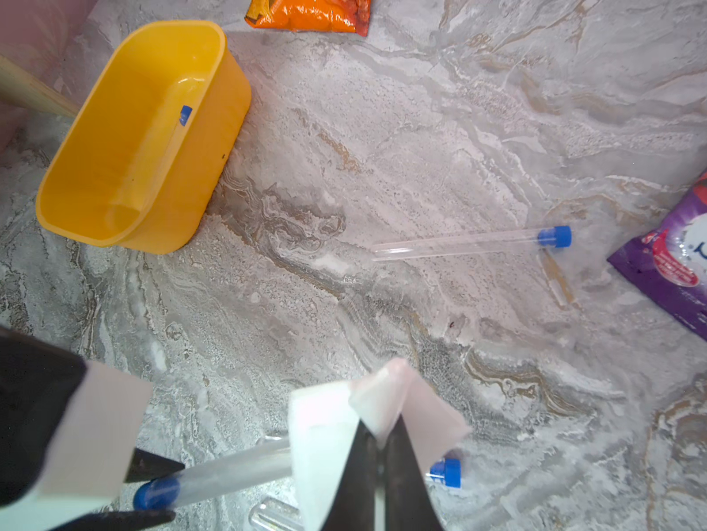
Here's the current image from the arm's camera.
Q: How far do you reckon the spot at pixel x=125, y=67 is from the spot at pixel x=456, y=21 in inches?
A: 15.1 inches
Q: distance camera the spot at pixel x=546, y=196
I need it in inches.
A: 9.3 inches
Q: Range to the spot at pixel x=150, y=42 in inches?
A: 14.3 inches
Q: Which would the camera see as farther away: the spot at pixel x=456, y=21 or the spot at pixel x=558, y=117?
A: the spot at pixel x=456, y=21
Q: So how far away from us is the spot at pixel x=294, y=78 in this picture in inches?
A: 14.2 inches
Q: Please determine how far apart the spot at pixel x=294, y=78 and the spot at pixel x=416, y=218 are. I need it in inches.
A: 9.1 inches
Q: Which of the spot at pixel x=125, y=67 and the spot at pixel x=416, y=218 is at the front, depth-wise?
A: the spot at pixel x=416, y=218
